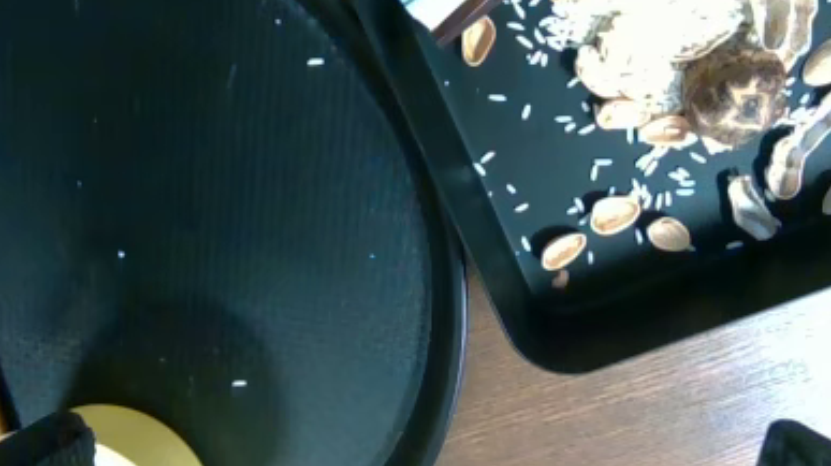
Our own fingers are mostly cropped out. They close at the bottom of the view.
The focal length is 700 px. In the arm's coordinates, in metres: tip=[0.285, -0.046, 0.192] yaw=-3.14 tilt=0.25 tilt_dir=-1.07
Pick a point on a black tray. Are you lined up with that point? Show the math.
Black tray: pixel (200, 241)
Where the gripper would land: (482, 187)
Gap right in the picture ≈ -0.124 m
Gap up in the picture ≈ -0.030 m
Picture right, in the arm's axes = (cos(yaw), sin(yaw)) = (cos(-3.14), sin(-3.14)) = (-1.000, -0.002)
Picture up, in the arm's axes = (-sin(yaw), cos(yaw)) = (0.002, -1.000)
Move = gap right × picture right + gap up × picture up = -0.124 × (-1.000, -0.002) + (-0.030) × (0.002, -1.000) = (0.124, 0.030) m
New position = tip + move = (0.285, -0.046) + (0.124, 0.030) = (0.409, -0.016) m
Length of the move = √(0.124² + 0.030²) = 0.128 m
Lined up (within 0.02 m)? 0.128 ≥ 0.02, so no
